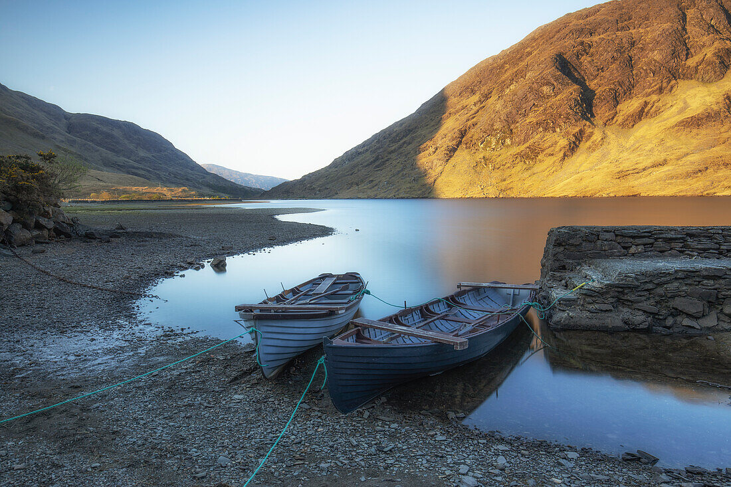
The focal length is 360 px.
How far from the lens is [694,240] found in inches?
491

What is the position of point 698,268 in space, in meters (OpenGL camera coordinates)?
(9.74, -0.74, -10.66)

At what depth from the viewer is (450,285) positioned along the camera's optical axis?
1948cm

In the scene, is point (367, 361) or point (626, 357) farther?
point (626, 357)

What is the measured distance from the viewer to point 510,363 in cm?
966

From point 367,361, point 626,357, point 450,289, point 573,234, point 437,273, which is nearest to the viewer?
point 367,361

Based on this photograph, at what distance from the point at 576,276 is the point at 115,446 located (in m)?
13.3

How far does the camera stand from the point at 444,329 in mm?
10102

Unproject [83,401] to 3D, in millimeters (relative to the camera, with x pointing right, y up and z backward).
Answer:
(-5456, -3059, -7055)

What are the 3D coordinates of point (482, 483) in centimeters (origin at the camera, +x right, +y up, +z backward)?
(165, -339, -516)

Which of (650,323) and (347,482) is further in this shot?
(650,323)

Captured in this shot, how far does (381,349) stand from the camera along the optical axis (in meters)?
6.99

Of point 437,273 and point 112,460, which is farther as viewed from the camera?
point 437,273

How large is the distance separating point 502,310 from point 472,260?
15542mm

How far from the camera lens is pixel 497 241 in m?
35.3

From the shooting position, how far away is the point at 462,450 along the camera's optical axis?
596 centimetres

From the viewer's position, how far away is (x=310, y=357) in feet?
31.1

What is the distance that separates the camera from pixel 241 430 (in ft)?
20.8

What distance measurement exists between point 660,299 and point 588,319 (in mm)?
2054

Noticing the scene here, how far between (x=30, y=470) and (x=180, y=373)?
3.30 metres

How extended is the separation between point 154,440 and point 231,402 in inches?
58.9

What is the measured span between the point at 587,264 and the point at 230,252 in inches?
828

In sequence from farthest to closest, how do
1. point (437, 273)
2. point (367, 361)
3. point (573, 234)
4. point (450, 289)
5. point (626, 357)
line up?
point (437, 273), point (450, 289), point (573, 234), point (626, 357), point (367, 361)
